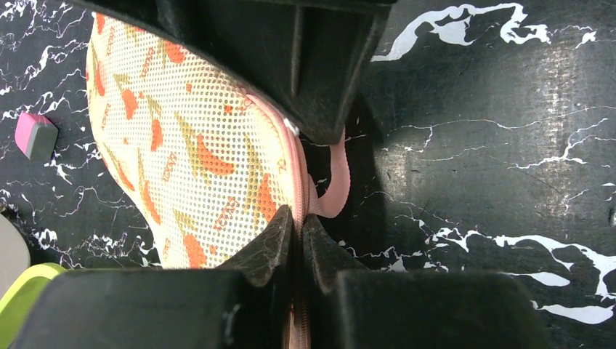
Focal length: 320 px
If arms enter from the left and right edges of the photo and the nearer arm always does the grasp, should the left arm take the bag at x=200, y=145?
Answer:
yes
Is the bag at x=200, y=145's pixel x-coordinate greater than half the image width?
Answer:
no
